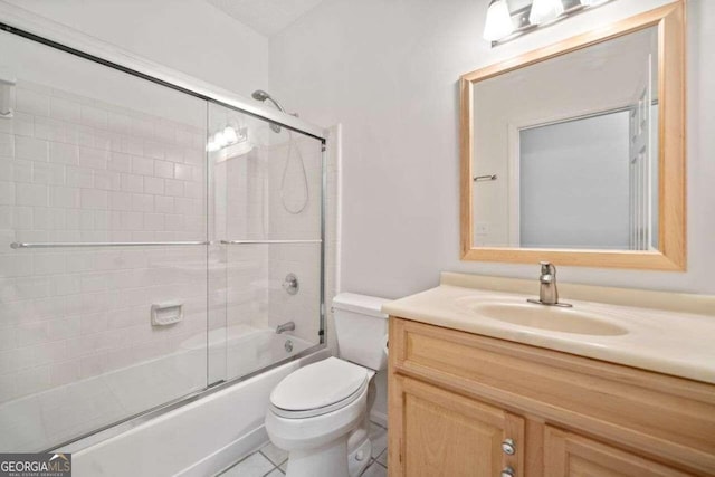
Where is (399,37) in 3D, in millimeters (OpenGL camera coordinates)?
(225, 1079, -1606)

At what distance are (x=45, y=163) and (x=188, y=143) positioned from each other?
68cm

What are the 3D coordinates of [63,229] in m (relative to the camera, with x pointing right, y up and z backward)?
(-1.46, 0.04, -1.48)

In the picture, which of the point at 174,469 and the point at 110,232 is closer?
the point at 174,469

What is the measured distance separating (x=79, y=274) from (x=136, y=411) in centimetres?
80

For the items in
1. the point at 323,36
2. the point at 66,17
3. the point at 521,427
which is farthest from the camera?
the point at 323,36

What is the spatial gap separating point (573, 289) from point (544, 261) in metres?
0.15

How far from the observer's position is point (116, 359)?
1.67 m

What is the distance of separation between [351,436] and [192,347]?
1.06 meters

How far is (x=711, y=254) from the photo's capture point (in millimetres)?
932

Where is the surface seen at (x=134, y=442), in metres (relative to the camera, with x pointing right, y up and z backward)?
(-0.84, -0.77, -1.12)

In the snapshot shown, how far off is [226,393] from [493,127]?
1.73 metres

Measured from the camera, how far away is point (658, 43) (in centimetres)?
98

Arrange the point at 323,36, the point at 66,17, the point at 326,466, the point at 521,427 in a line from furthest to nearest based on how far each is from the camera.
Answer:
the point at 323,36 > the point at 66,17 > the point at 326,466 > the point at 521,427

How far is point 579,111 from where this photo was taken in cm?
114

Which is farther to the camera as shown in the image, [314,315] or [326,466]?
[314,315]

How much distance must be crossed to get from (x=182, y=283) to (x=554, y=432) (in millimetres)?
1936

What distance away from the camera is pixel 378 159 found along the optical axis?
1689 mm

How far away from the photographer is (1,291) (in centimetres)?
131

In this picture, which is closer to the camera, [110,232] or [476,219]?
[476,219]

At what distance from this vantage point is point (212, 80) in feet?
6.80

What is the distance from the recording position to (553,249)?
1.17 meters

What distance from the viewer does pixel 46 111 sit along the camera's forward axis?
1441 millimetres
